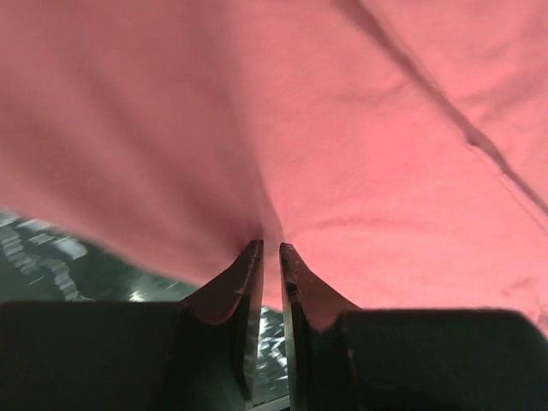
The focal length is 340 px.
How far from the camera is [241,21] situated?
4.03 inches

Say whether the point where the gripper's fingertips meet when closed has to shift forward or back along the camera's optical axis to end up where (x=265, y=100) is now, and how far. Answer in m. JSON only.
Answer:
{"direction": "back", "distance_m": 0.029}

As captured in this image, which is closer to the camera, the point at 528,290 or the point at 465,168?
the point at 465,168

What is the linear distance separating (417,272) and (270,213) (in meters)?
0.105

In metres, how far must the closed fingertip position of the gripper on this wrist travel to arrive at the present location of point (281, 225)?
0.013

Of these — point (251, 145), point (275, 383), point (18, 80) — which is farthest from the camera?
point (275, 383)

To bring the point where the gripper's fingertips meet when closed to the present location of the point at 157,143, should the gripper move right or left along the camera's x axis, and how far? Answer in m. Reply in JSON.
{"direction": "left", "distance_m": 0.040}

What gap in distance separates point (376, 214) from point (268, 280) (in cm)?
6.1

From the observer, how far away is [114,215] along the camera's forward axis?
0.127 meters

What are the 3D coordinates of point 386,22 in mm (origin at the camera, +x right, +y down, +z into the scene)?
(37, -62, 111)

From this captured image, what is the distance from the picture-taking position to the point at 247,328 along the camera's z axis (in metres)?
0.086

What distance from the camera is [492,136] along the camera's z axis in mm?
149

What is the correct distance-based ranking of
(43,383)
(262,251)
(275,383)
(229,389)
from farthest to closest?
(275,383), (262,251), (229,389), (43,383)

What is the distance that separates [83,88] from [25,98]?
0.055 ft

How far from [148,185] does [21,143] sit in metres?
0.041

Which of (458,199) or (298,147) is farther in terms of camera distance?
(458,199)

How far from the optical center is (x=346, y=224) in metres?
0.160

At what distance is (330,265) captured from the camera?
0.172 meters

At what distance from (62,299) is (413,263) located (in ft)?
0.598

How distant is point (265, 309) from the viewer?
7.11 inches

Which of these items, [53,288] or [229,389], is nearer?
[229,389]

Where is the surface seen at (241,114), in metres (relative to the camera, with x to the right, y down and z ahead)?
(-0.012, -0.034, 0.121)

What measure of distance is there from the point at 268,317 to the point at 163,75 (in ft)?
0.438

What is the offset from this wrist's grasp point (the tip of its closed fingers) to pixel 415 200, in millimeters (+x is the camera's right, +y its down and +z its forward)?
(70, -23, 12)

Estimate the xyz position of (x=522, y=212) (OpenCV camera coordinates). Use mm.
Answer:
(138, 2, 184)

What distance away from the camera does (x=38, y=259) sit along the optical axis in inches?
5.32

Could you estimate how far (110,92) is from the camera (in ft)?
0.343
